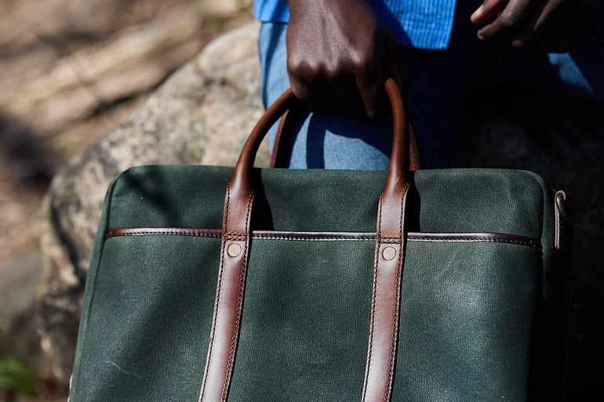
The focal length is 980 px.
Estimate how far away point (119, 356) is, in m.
0.82
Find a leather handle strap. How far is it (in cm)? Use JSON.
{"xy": [381, 324], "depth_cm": 78.7}
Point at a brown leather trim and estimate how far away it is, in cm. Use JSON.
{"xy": [329, 237], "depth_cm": 81.4}
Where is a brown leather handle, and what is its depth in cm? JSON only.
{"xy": [377, 320], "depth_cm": 78.8}
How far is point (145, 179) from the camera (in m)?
0.85
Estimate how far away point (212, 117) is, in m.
1.17
